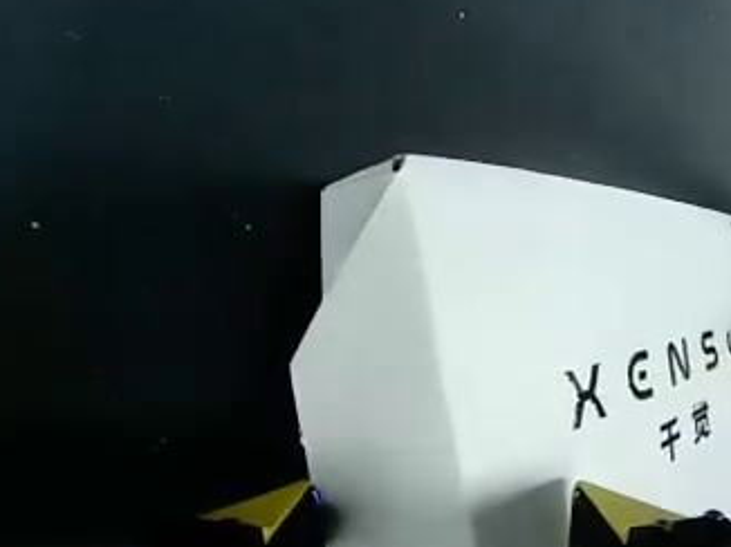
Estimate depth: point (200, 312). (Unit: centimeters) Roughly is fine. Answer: 13 centimeters
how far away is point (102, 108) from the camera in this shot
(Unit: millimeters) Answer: 122 millimeters
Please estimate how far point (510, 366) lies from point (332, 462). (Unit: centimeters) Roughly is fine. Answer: 6 centimeters
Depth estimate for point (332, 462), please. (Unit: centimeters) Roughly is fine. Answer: 12 centimeters
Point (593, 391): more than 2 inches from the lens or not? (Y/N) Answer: Y
